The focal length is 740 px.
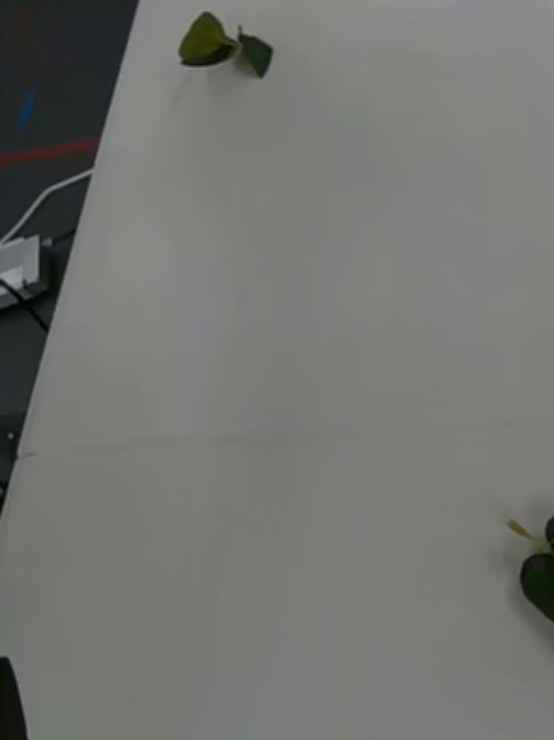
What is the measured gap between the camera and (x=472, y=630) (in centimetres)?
38.4

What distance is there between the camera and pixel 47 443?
1.716 feet

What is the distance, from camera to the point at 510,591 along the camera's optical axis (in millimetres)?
387

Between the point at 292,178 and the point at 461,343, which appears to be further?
the point at 292,178

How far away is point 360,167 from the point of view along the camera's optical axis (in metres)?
0.55

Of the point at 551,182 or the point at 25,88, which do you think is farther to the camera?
the point at 25,88

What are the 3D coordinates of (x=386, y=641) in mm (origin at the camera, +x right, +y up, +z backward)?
(58, -143, -396)

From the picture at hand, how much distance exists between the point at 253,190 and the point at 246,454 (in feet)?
0.72

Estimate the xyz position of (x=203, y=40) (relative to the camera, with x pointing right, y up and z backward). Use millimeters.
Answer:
(-65, 290, -633)

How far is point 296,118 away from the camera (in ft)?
1.96

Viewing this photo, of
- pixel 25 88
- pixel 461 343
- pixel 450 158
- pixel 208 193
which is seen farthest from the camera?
pixel 25 88

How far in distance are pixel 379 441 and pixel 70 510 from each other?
0.673ft

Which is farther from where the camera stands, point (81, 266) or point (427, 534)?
point (81, 266)

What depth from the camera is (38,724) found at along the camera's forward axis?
43.5 centimetres

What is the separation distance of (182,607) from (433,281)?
25.6cm

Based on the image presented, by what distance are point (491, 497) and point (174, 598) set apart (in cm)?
19.2

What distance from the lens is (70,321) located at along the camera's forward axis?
569mm

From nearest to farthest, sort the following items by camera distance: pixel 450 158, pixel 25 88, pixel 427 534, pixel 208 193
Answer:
pixel 427 534 → pixel 450 158 → pixel 208 193 → pixel 25 88

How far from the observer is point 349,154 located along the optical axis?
56.1 centimetres

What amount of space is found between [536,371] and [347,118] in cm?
26.9

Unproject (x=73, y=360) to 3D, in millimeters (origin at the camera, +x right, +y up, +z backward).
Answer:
(-147, 8, -550)

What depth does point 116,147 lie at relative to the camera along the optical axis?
0.65 m

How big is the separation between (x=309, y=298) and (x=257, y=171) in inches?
5.41
